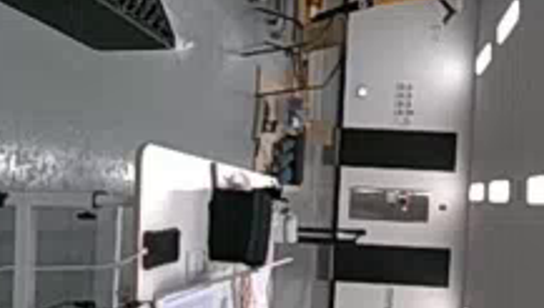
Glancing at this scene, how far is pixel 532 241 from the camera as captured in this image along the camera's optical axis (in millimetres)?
5061

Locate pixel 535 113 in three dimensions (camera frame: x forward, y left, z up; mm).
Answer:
(5316, -2723, 438)

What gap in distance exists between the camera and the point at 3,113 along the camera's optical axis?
1.864 meters

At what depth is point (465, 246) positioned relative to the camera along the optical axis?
328.06 inches

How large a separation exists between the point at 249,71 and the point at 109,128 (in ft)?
6.977

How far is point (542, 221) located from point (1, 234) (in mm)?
4537

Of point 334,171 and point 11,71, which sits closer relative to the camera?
point 11,71

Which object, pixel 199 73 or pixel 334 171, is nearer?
pixel 199 73

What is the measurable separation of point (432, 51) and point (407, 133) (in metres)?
1.378

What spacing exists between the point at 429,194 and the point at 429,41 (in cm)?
245.3

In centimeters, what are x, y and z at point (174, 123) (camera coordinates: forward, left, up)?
(309.6, 50.5, 15.4)

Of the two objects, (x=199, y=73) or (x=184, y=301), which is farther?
(x=199, y=73)

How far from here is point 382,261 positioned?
8572 mm

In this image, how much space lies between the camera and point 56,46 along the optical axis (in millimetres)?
2152

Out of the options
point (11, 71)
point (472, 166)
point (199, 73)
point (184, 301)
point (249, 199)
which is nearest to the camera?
point (184, 301)

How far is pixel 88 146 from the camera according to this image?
2.306 metres

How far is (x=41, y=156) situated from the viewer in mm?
2023

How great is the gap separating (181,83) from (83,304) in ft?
6.792

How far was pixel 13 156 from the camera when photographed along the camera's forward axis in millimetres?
1888

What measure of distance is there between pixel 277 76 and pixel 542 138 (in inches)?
104.18

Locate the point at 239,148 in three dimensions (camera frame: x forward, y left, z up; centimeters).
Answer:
(418.0, 22.2, 3.0)

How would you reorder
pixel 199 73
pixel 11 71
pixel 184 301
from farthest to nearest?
pixel 199 73
pixel 11 71
pixel 184 301

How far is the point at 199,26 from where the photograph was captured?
11.418ft
